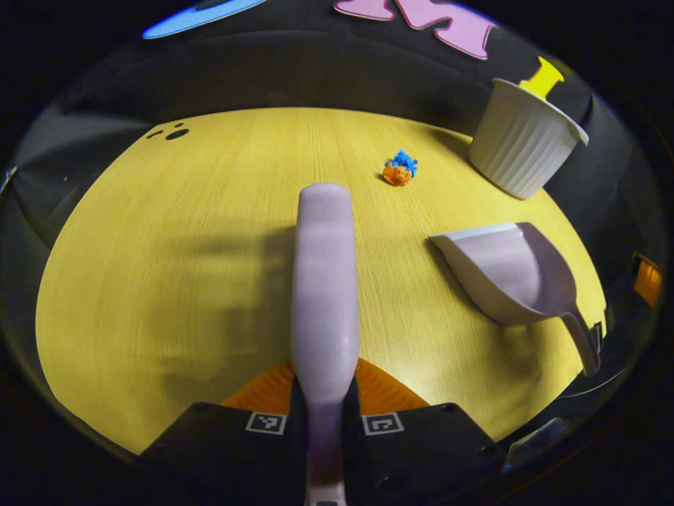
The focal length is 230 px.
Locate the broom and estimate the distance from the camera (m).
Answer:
(324, 281), 0.113 m

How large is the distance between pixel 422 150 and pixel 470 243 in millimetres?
243

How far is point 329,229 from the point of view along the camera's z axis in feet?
0.420

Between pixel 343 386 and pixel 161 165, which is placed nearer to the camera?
pixel 343 386

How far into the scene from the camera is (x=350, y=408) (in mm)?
80

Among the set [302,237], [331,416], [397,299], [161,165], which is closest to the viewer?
[331,416]

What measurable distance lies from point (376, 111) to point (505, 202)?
1.269 feet

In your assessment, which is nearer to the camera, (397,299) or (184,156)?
(397,299)

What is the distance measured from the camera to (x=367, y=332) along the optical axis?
0.533 feet

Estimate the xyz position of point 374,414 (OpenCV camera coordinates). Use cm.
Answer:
(1.8, 7.9, 7.2)

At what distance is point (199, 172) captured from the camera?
0.245 meters

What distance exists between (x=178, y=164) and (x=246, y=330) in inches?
11.99

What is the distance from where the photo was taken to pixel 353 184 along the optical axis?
257mm

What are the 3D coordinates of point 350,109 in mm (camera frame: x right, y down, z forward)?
(41, -404, 443)

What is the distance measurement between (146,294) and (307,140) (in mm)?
325

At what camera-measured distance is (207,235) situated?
192 millimetres

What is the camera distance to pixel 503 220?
280 millimetres

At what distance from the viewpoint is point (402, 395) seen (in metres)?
0.086
